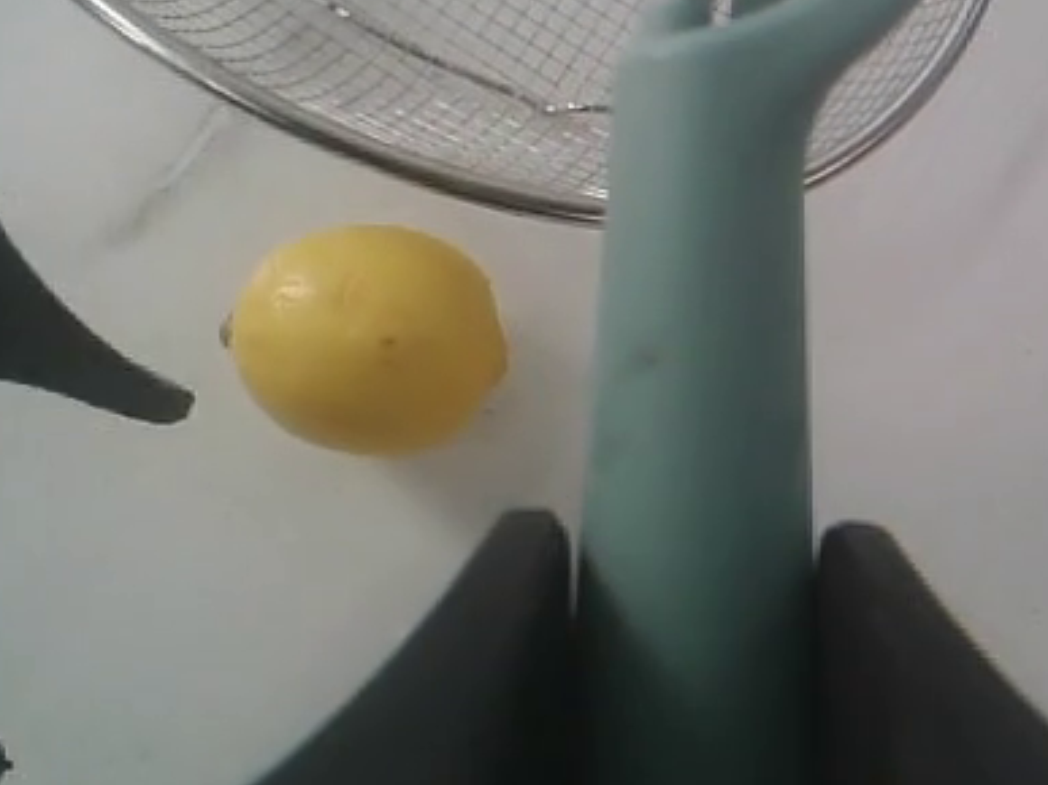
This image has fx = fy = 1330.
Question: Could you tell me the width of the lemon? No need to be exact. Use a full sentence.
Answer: The width across the lemon works out to 3 in.

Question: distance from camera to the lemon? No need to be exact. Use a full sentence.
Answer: In this image, the depth of the lemon is roughly 13 in.

